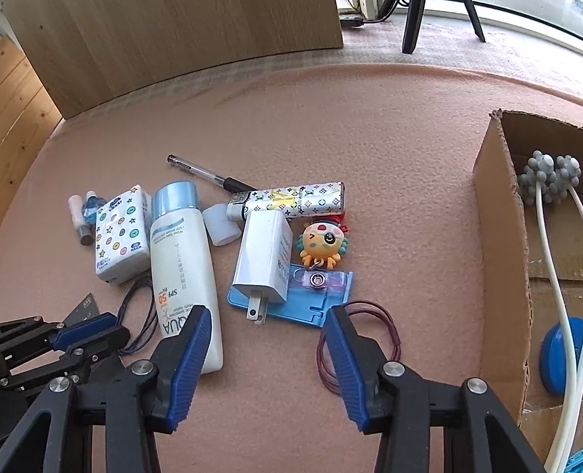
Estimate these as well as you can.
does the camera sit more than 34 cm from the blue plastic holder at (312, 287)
No.

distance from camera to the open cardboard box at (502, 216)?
13.0 cm.

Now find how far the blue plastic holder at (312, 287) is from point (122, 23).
43.0 cm.

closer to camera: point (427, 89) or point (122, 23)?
Point (427, 89).

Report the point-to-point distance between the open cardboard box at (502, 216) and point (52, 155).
60.6 cm.

